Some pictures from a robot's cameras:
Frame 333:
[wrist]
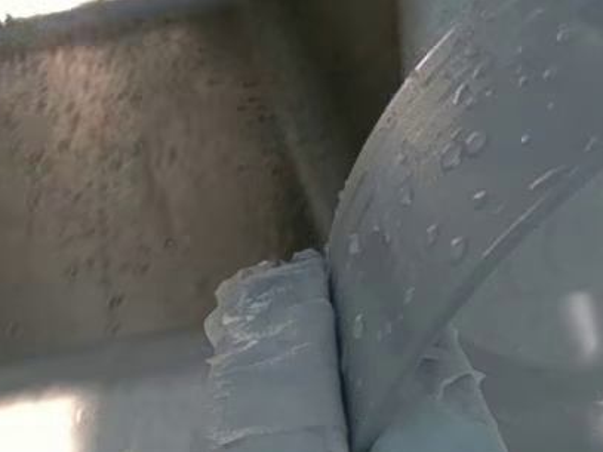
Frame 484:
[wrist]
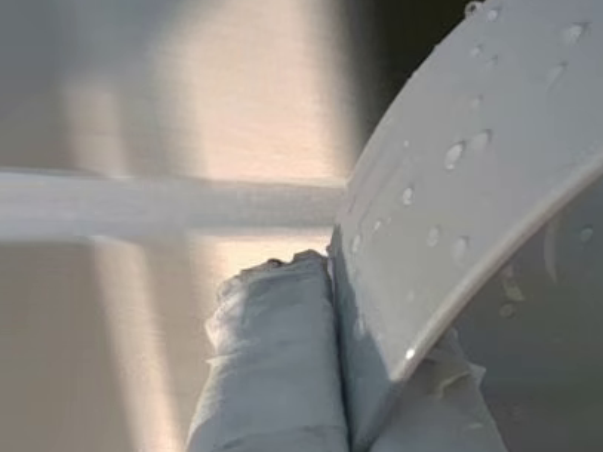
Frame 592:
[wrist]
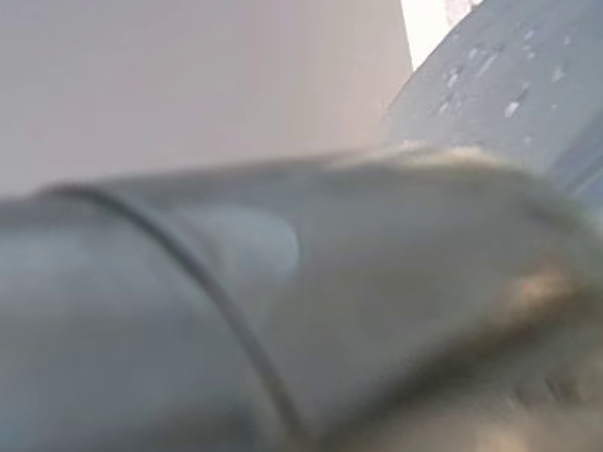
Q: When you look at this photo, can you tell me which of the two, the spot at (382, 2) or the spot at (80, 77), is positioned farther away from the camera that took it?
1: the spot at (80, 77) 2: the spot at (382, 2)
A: 2
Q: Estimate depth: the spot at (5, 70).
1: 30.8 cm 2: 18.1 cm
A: 1
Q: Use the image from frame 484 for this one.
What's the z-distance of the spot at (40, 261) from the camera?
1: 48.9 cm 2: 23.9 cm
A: 1
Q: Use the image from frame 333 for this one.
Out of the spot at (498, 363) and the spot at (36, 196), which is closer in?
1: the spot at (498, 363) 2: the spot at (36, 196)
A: 1
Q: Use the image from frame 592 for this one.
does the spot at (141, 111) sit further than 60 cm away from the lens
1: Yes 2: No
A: 2
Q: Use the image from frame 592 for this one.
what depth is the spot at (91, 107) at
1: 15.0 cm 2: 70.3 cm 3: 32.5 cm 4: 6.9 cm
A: 3
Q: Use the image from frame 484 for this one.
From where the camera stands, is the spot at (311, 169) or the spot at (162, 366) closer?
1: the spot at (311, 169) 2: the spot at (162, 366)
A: 1
